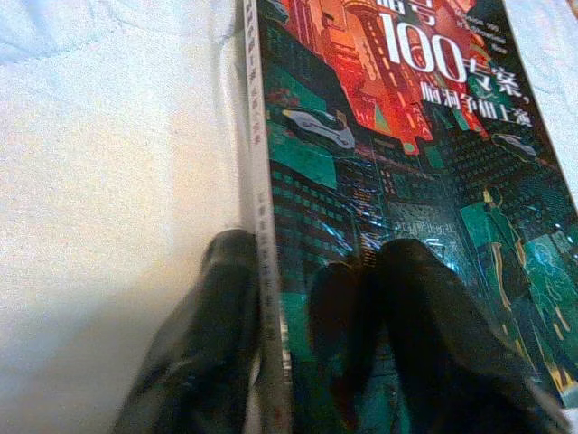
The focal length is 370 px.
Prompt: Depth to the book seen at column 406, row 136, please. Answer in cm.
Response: 12.3 centimeters

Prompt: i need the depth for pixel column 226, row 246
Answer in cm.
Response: 8.9 centimeters

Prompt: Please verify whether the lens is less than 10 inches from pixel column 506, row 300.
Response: yes

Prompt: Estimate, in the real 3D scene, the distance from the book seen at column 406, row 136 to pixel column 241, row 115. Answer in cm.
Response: 5.5 centimeters

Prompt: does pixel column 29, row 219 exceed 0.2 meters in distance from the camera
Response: no

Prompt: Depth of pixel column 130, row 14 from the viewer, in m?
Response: 0.108 meters

